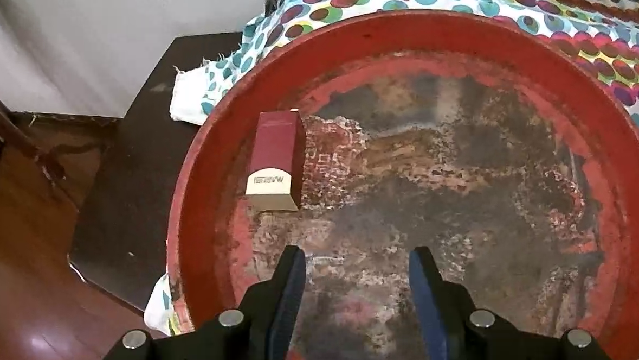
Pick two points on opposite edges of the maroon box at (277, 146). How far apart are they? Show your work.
True size ~ 6.6 cm
Endpoints: (272, 210), (280, 110)
Size in the image = sqrt((280 - 272)**2 + (210 - 110)**2) = 100 px
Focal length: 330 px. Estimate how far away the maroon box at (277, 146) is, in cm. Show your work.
Depth = focal length * true size / size in the image = 330 * 6.6 / 100 = 21.8 cm
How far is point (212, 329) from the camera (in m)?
0.070
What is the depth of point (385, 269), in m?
0.190
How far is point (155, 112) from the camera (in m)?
0.480
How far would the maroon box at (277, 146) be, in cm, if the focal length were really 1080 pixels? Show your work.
Depth = focal length * true size / size in the image = 1080 * 6.6 / 100 = 71.3 cm
